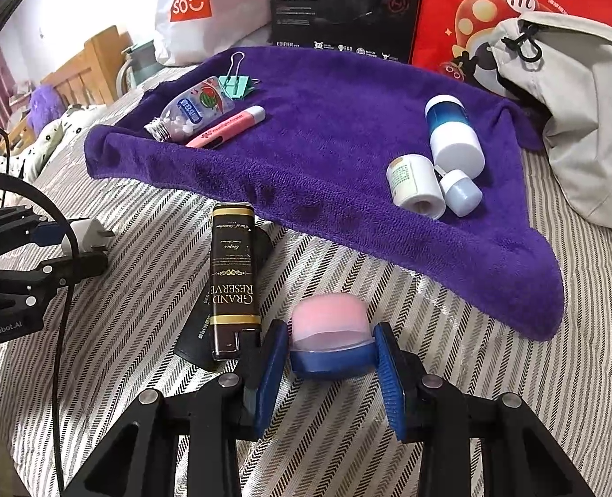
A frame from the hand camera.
Tell me by how much point 289,129 is farther from the camera than point 437,218. (in meters) -> around 0.066 m
Tell me by how much the towel @ 347,136 is farther from the camera than point 114,292. (in meters) -> around 0.055 m
Tell me by how much point 110,356 is farther from the camera than point 536,287. (in meters) -> around 0.023 m
